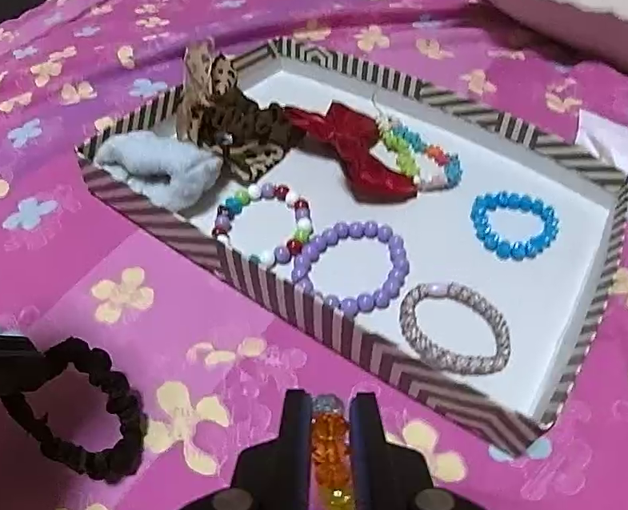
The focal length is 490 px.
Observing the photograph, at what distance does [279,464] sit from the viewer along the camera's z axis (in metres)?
0.09

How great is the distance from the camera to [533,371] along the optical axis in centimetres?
23.6

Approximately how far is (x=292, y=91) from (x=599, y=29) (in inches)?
14.23

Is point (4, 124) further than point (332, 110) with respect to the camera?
Yes

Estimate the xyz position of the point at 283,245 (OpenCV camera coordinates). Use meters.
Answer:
(-0.018, -0.006, 0.294)

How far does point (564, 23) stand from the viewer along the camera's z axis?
1.542 ft

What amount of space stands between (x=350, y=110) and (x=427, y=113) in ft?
0.22

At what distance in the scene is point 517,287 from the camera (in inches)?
10.83

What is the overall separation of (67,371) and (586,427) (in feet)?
0.90

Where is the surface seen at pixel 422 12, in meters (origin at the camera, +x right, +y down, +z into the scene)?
(0.137, -0.313, 0.564)

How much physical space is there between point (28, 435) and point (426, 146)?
1.079ft

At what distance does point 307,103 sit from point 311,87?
3.0 cm

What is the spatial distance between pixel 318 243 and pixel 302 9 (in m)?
0.44

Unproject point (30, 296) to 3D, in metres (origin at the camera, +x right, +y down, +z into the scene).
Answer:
(-0.176, 0.024, 0.267)

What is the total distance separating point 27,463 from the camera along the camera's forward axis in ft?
0.64

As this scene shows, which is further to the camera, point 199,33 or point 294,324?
point 199,33

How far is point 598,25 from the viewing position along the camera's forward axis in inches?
17.37

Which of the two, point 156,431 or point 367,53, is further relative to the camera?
point 367,53

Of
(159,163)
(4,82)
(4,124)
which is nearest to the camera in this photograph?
(159,163)

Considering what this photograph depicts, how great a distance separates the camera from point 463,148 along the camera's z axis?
1.208ft

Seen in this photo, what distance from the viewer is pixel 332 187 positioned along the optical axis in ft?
1.09

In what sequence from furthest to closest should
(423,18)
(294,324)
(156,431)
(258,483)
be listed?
(423,18), (294,324), (156,431), (258,483)

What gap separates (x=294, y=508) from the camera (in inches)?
3.10
